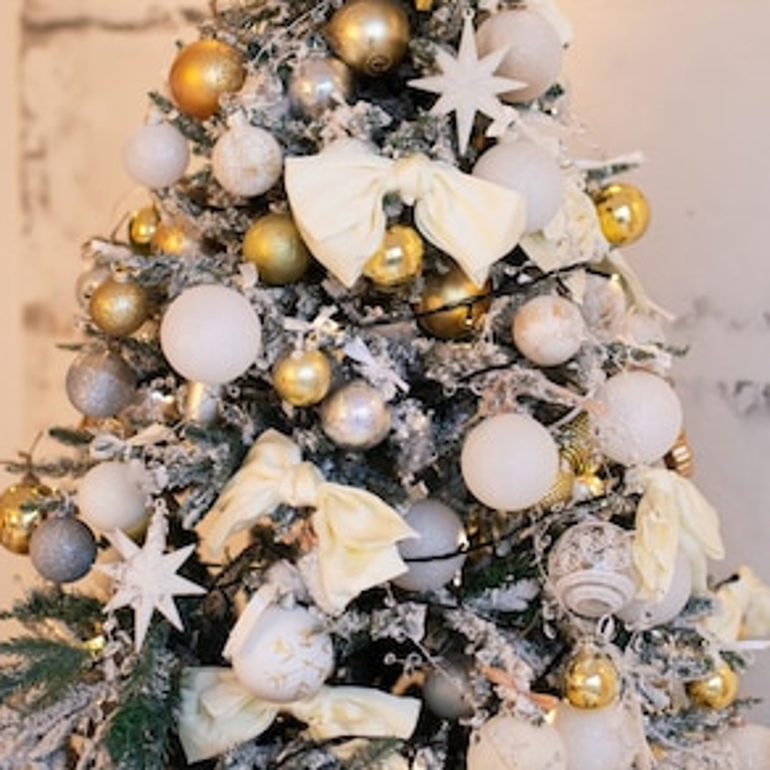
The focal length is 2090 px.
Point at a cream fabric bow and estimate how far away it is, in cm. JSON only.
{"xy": [423, 185], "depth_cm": 207.0}
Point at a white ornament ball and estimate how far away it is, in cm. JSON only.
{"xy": [510, 462], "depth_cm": 201.8}
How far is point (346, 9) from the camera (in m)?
2.13
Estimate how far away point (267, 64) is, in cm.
215.1
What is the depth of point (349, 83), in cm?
215.2
